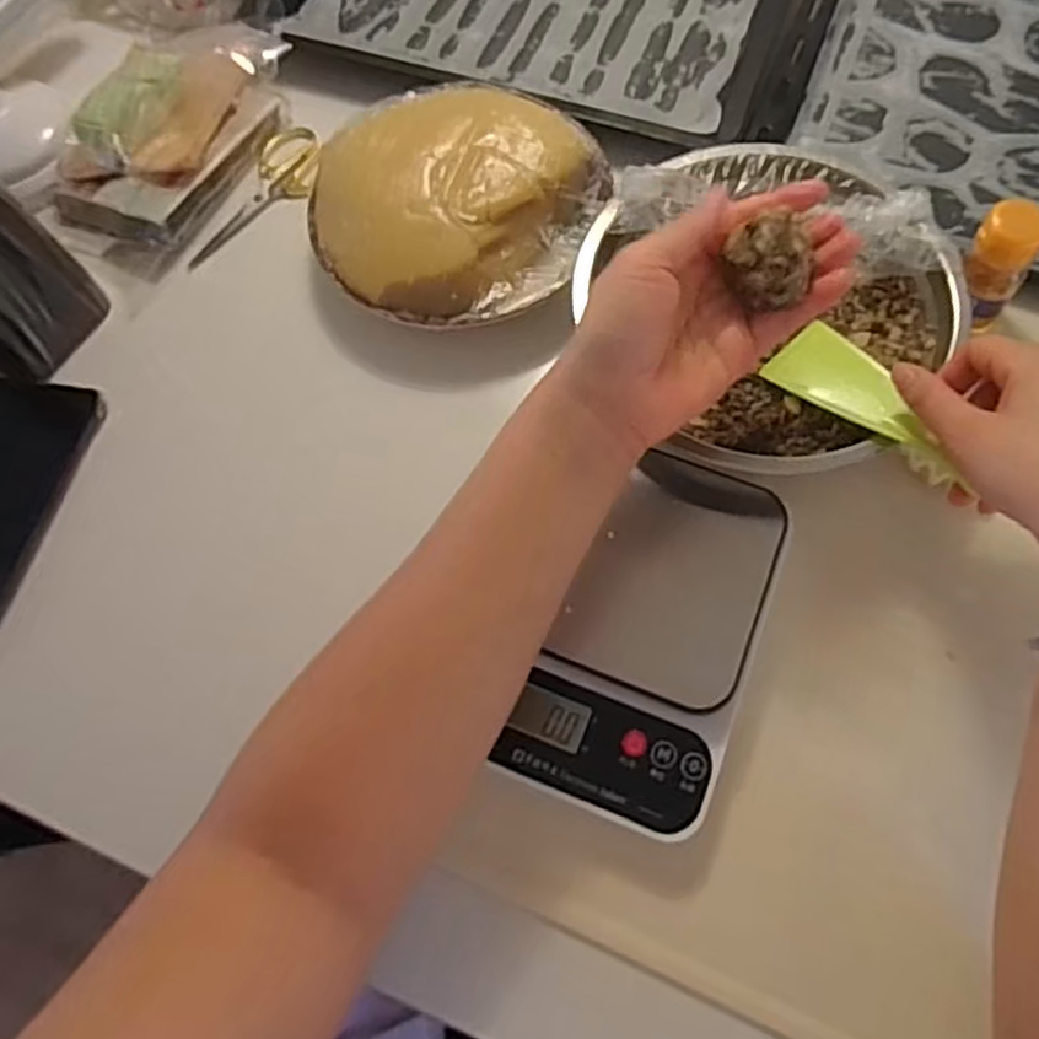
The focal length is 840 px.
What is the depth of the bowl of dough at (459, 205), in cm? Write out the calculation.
Edge pixels: (309, 194), (609, 194)
Physical size ~ 19.7 cm
Size in pixels = 609 - 309 = 300 px
Depth = focal length * physical size / size in pixels = 840 * 19.7 / 300 = 55.2 cm
